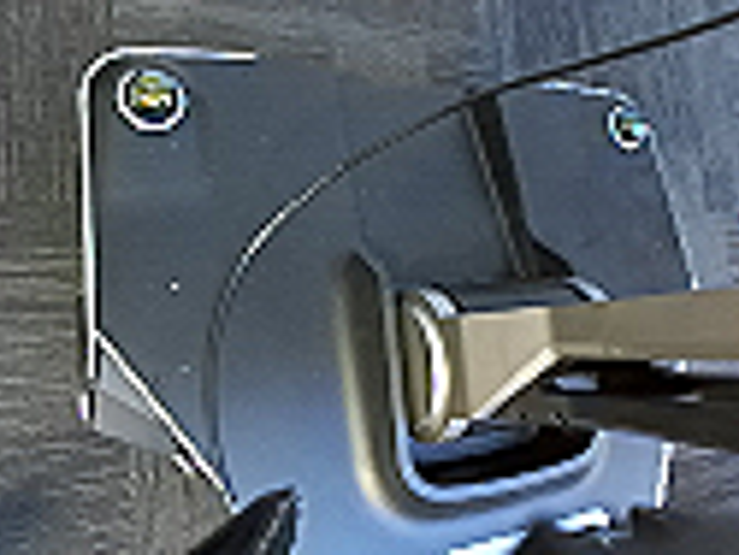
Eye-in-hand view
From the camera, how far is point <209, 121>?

Approx. 457 mm

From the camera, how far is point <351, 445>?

Approx. 426 mm

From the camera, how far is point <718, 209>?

Approx. 1114 mm

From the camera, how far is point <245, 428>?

Approx. 401 mm

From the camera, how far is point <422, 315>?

Approx. 408 mm

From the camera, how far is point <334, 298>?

Approx. 456 mm

